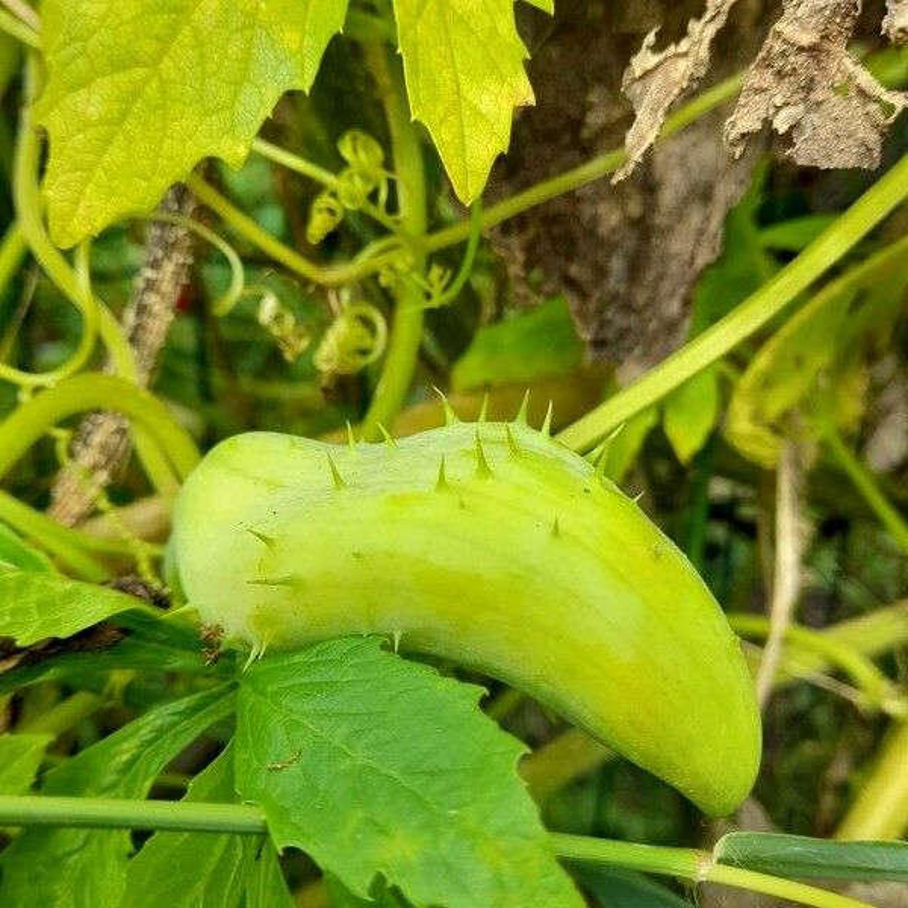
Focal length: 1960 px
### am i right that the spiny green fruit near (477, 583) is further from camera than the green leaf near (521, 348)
No.

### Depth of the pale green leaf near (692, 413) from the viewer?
46.3 centimetres.

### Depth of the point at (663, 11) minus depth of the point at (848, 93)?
7.9 centimetres.

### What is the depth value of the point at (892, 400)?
53.3 centimetres.

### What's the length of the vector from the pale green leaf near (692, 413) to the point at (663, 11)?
9.3 centimetres.

